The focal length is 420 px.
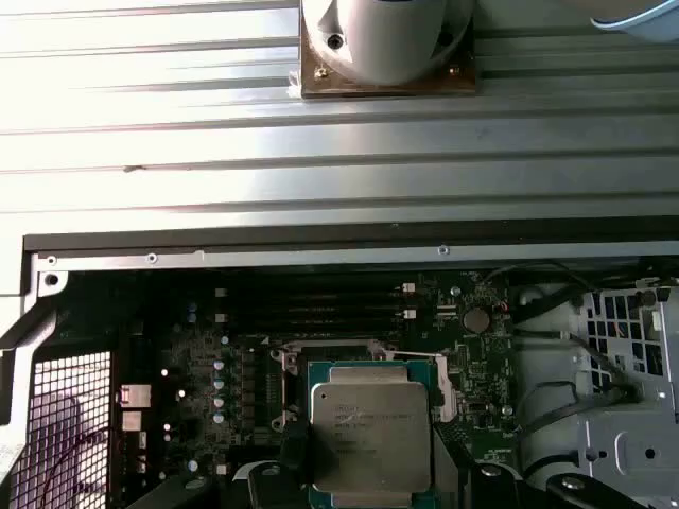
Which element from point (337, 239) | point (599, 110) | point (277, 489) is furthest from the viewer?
point (599, 110)

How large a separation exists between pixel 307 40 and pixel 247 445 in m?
0.355

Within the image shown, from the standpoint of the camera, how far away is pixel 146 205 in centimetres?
37.6

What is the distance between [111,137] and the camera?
386mm

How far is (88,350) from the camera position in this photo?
11.11 inches

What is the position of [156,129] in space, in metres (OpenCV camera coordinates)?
(-0.169, -0.120, 0.385)

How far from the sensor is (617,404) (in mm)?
259

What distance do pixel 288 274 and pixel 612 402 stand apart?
0.243 m

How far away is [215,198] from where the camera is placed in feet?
1.228

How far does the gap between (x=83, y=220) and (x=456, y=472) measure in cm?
38.6

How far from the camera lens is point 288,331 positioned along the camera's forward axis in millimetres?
340

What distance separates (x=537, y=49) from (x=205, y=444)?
1.473ft

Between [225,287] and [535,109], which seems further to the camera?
[535,109]

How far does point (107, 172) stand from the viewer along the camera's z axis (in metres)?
0.382

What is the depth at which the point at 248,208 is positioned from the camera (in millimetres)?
372

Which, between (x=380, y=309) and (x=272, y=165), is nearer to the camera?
(x=380, y=309)

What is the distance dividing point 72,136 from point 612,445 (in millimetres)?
490

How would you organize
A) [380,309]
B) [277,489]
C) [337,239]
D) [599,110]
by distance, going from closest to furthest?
[277,489] → [337,239] → [380,309] → [599,110]

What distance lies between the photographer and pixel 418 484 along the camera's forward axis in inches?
5.64

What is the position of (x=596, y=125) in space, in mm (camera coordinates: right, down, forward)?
(228, -119, 368)

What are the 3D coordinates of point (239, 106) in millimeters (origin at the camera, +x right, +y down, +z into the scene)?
(-92, -141, 384)

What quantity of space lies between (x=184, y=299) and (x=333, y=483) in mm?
242

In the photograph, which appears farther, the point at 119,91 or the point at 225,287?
the point at 119,91
